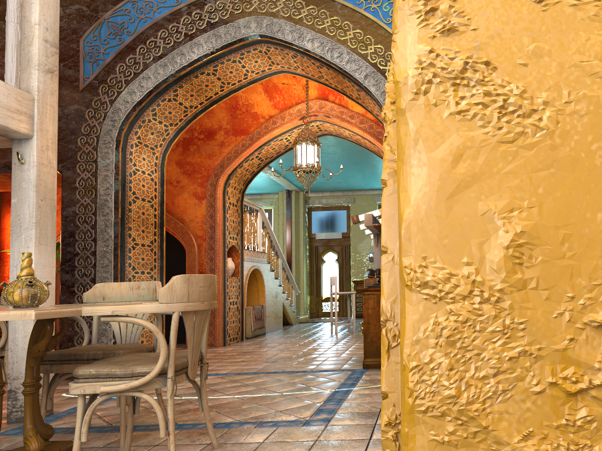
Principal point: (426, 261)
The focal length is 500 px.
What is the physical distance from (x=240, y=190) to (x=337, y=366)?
5564mm

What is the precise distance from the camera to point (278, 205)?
17246 mm

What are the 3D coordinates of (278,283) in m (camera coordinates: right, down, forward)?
(-3.79, 0.60, 13.28)

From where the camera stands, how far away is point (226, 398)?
195 inches

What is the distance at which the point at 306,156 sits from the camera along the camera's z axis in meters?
8.61

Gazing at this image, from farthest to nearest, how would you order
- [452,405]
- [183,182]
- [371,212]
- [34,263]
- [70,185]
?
[371,212], [183,182], [70,185], [34,263], [452,405]

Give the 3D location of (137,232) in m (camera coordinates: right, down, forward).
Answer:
(-3.94, -0.40, 6.93)

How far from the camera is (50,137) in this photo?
180 inches

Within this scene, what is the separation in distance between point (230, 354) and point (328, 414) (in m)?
4.81

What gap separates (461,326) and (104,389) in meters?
2.82

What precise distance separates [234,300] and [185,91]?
4623mm

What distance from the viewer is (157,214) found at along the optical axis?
7.43 m

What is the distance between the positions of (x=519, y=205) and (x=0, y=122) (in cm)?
506

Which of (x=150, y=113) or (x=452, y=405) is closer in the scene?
(x=452, y=405)

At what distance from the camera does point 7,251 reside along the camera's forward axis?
9.33 m

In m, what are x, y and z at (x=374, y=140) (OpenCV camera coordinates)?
(-0.96, -2.34, 9.65)

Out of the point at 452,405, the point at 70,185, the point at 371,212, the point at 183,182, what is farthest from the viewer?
the point at 371,212

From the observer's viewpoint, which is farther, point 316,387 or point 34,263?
point 316,387

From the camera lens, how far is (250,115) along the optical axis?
32.0 feet

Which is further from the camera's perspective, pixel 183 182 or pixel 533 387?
pixel 183 182

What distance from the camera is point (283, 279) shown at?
1411 cm

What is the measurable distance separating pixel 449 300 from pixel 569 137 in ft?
0.80

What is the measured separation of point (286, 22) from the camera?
649cm
